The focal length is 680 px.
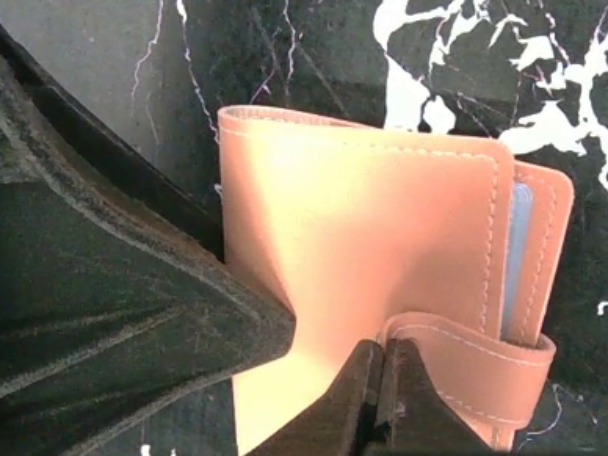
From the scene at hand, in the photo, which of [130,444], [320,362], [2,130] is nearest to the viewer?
[2,130]

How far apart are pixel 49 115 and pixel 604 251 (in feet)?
0.388

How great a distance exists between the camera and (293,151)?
0.147 m

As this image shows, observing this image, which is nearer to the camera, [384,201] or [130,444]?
[384,201]

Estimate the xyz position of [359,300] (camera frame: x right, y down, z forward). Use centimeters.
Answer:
(1.3, 1.7, 15.6)

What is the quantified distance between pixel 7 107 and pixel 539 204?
0.100 meters

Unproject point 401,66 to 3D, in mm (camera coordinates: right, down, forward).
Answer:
(22, -36, 152)

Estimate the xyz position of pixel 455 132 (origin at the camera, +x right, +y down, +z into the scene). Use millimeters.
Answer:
(34, -21, 151)

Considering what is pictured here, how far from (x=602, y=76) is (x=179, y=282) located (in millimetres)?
94

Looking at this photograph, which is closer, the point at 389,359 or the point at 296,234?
the point at 389,359

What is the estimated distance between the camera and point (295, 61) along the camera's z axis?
0.538 feet

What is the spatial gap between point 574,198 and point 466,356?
0.043 meters

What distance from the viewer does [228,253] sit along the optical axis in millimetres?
171

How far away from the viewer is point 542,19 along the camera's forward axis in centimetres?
13.4

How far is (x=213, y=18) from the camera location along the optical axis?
170 millimetres

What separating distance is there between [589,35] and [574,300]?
59 mm

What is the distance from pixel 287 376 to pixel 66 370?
0.186 ft

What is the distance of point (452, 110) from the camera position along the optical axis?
15.0cm

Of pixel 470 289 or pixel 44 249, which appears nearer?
pixel 44 249

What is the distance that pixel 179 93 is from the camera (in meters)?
0.182

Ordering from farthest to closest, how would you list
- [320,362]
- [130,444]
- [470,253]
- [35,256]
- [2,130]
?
1. [130,444]
2. [320,362]
3. [470,253]
4. [35,256]
5. [2,130]

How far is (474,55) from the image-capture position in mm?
143

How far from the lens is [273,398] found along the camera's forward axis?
0.181 metres
